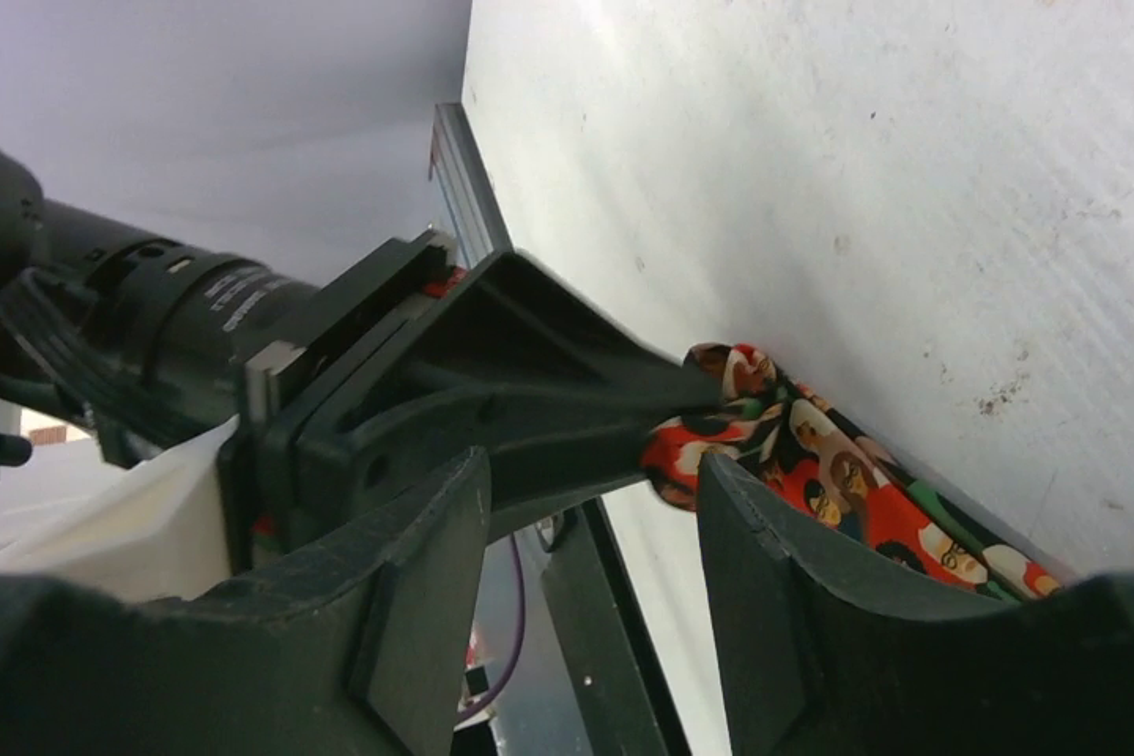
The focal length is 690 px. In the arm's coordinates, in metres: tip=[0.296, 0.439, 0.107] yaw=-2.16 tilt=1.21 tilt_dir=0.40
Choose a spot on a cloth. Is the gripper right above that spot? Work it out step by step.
Cloth: pixel (775, 429)
Going straight down, the gripper lands at: (895, 401)
Error right in the image ~ -0.032 m
Error up in the image ~ -0.019 m
Image right, in the arm's axes = (cos(yaw), sin(yaw)) = (cos(-2.16), sin(-2.16)) = (-0.556, -0.831)
Image up, in the arm's axes = (-sin(yaw), cos(yaw)) = (0.831, -0.556)
Move = error right * image right + error up * image up = -0.032 * (-0.556, -0.831) + (-0.019) * (0.831, -0.556) = (0.002, 0.037) m
New position = tip + move = (0.296, 0.439) + (0.002, 0.037) = (0.298, 0.476) m
Distance to move = sqrt(0.002**2 + 0.037**2) = 0.037 m
Lined up (within 0.02 m)? 0.037 >= 0.02, so no
